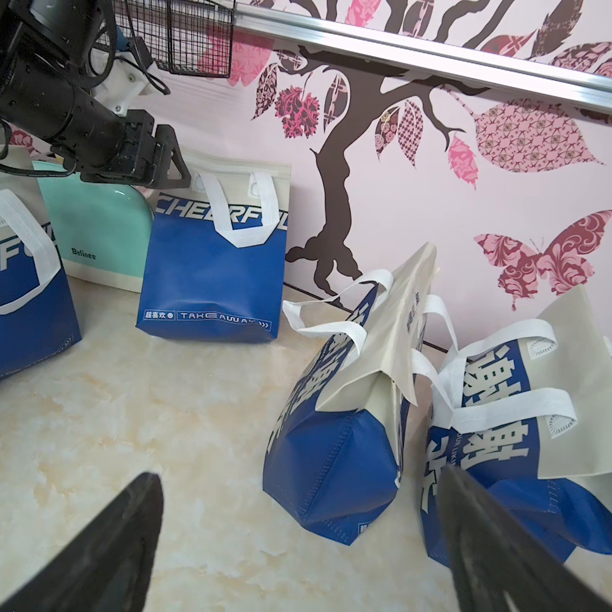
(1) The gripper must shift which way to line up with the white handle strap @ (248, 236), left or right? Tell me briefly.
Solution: From what I can see, left.
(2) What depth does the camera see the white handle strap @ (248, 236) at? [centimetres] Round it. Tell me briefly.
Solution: Approximately 50 cm.
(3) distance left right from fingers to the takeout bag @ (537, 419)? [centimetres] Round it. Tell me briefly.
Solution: It's 21 cm right.
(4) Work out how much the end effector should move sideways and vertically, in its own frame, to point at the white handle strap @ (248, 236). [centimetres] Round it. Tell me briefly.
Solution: Move 8 cm left and 7 cm down.
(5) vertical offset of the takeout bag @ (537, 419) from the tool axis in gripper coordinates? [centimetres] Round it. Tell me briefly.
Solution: It's 14 cm down in the gripper's frame.
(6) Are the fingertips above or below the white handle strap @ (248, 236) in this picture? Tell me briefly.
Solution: The fingertips appear below the white handle strap @ (248, 236) in the picture.
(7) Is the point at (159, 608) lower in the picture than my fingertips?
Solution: Yes.
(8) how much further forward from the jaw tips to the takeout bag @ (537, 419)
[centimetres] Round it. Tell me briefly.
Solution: 16 cm from the fingertips.
